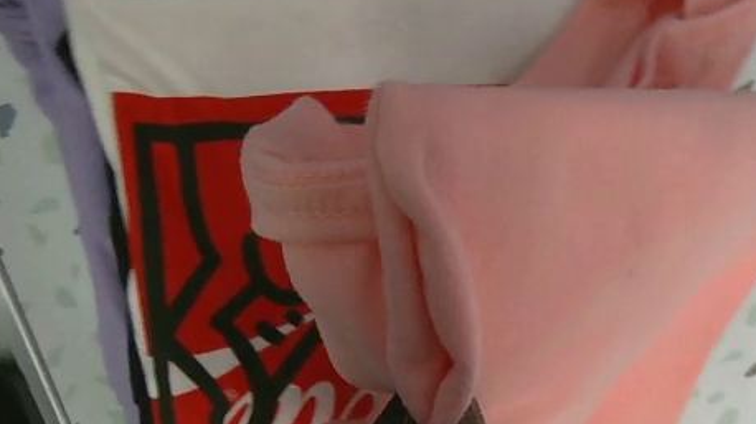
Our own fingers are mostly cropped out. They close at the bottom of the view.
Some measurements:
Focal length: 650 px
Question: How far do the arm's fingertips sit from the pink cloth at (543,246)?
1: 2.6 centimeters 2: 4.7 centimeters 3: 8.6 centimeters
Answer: 2

